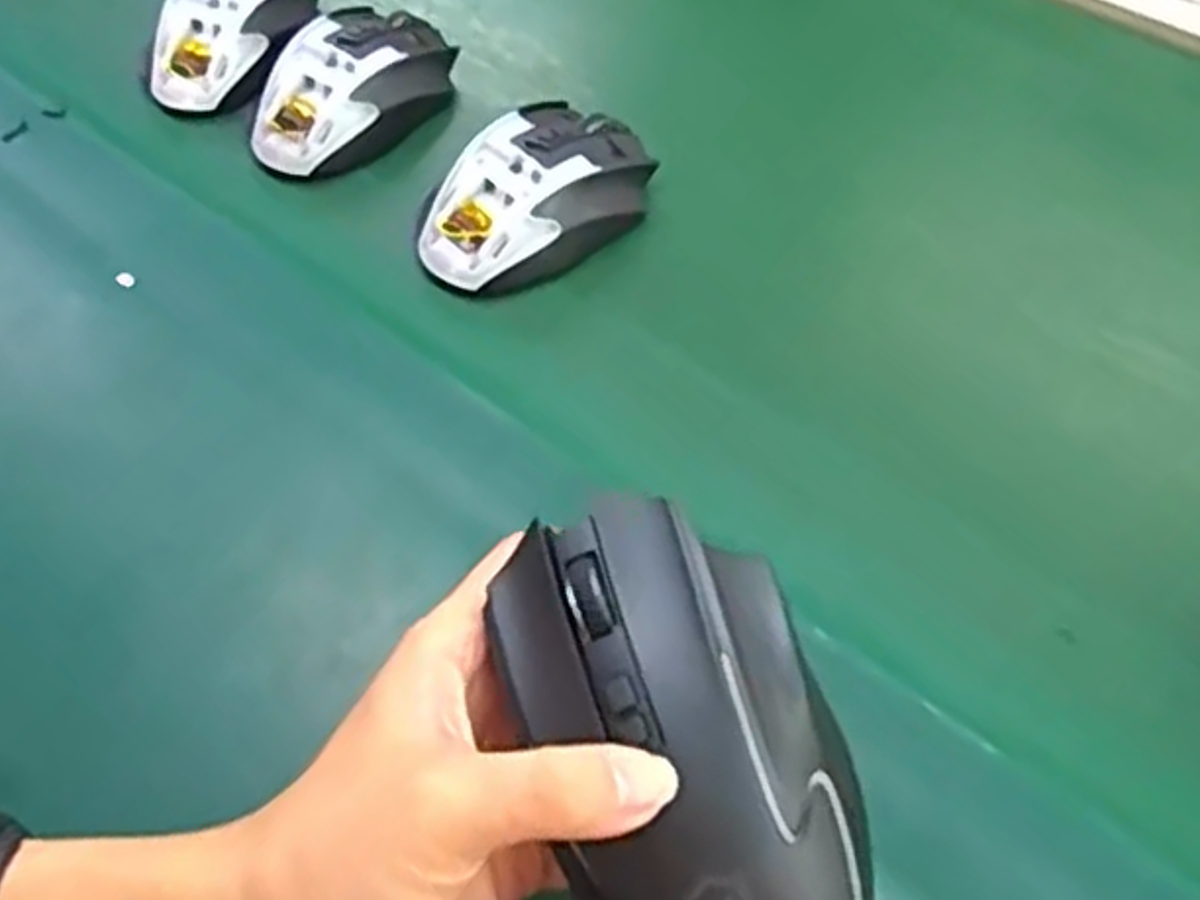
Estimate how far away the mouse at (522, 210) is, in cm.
53.1
